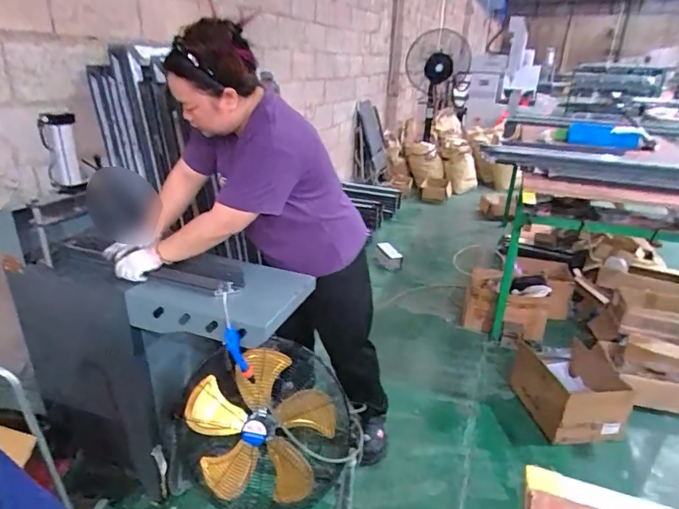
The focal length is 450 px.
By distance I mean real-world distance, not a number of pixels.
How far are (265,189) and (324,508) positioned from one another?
3.324 ft

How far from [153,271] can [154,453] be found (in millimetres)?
616

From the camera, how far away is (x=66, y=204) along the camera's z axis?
1186mm

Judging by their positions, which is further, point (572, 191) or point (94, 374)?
point (572, 191)

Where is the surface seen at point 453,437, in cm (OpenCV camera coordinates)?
(44.5, 71.1, 176.7)

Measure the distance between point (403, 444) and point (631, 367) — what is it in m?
1.098

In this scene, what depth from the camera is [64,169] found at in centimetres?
118.1

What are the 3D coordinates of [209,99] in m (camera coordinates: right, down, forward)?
(-0.289, -0.346, 1.009)

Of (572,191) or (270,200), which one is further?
(572,191)

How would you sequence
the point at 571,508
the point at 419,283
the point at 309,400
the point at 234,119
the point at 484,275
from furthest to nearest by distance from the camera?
the point at 419,283 → the point at 484,275 → the point at 309,400 → the point at 234,119 → the point at 571,508

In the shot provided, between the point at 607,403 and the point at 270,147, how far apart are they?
4.935ft

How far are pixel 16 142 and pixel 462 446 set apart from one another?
183.2cm

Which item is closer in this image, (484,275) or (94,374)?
(94,374)

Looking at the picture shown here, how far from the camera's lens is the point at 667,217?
1970 millimetres

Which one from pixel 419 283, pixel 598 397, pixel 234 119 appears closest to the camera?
pixel 234 119

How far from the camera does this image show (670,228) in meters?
1.998

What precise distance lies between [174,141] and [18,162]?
0.457 metres

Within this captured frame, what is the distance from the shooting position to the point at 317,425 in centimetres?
131.4

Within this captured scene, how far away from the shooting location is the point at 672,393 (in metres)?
1.869

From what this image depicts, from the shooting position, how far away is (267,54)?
2541 millimetres

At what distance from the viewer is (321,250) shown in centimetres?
124.5

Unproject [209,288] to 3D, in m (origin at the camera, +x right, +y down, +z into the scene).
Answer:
(-0.326, 0.084, 1.133)

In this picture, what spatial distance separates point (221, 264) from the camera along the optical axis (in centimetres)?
126.1
